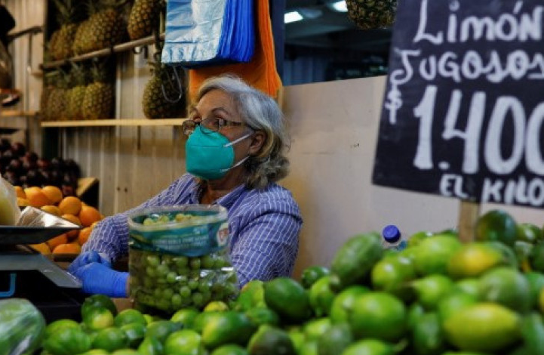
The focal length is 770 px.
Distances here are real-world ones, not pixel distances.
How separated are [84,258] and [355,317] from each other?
174 centimetres

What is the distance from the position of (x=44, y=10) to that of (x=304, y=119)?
478 centimetres

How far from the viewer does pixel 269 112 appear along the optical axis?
3.19m

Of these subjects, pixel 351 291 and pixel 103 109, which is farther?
pixel 103 109

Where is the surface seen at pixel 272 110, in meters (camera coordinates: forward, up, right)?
(3.21, 0.28, 0.00)

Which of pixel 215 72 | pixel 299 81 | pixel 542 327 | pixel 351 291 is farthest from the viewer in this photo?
pixel 299 81

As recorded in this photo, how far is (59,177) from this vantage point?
625 centimetres

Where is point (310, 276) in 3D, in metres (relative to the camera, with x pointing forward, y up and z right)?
(1.64, -0.21, 0.08)

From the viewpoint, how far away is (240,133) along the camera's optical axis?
10.1 ft

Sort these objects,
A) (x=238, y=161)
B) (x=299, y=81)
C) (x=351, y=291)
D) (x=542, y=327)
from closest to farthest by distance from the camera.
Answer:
1. (x=542, y=327)
2. (x=351, y=291)
3. (x=238, y=161)
4. (x=299, y=81)

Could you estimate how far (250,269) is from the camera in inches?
105

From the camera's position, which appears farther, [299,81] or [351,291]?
[299,81]

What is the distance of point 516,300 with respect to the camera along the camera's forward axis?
1.10m

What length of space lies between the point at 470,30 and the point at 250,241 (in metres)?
1.46

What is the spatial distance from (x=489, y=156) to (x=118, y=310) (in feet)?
3.69

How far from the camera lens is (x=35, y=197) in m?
4.96

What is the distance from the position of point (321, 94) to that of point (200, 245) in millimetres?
1684

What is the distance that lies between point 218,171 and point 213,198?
0.23m

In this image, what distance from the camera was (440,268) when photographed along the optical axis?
1308 mm

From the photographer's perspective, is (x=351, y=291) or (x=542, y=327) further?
(x=351, y=291)

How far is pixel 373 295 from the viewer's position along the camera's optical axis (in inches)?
48.0

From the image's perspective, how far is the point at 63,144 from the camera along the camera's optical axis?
7228 mm

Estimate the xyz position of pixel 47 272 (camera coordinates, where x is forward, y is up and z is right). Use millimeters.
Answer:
(2031, -251, -595)
